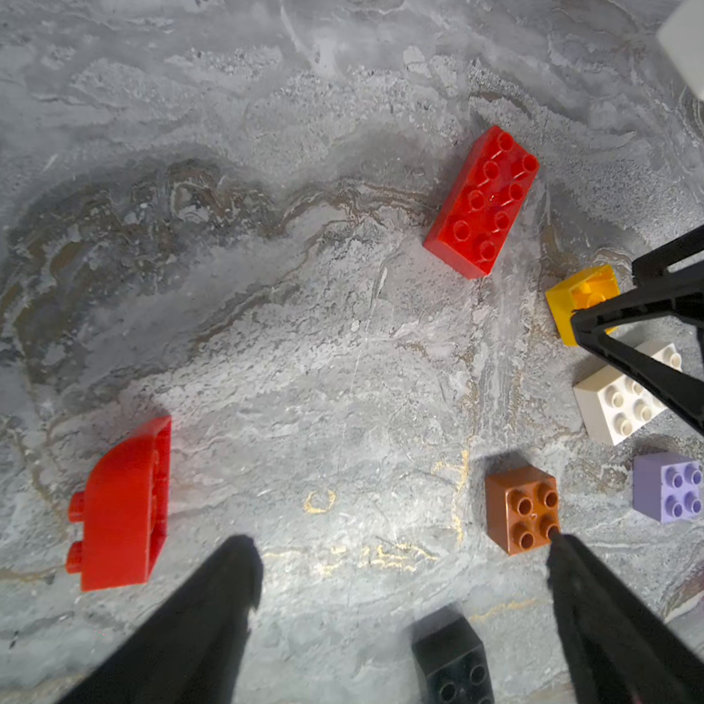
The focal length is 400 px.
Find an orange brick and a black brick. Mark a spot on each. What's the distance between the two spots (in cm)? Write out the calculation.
Orange brick: at (523, 507), depth ≈ 20.2 cm
Black brick: at (452, 665), depth ≈ 19.1 cm
Offset in the image plane ≈ 7.5 cm
Depth offset = 20.2 − 19.1 = 1.1 cm
Straight-line distance = √(offset in the image plane² + depth offset²) = √(7.5² + 1.1²) = 7.6 cm
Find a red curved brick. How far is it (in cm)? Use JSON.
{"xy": [126, 507], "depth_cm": 13.4}
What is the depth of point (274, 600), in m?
0.181
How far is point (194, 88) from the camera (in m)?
0.169
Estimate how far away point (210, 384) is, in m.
0.172
